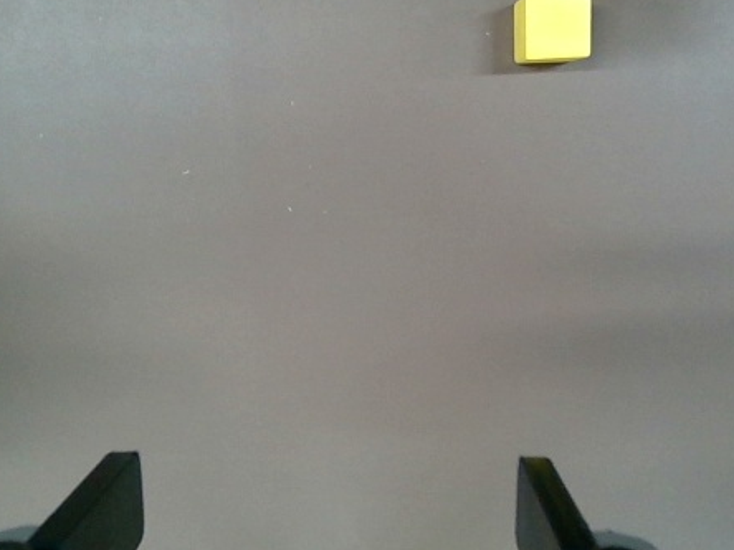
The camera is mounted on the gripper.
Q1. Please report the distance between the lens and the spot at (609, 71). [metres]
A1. 0.527 metres.

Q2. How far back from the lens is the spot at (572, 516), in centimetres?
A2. 12.3 centimetres.

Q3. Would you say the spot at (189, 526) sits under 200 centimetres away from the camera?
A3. Yes.

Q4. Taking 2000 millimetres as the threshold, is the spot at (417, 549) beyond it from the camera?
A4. No.

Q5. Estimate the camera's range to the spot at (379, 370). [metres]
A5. 0.601 metres.

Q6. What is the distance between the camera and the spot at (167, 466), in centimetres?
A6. 63.3 centimetres.

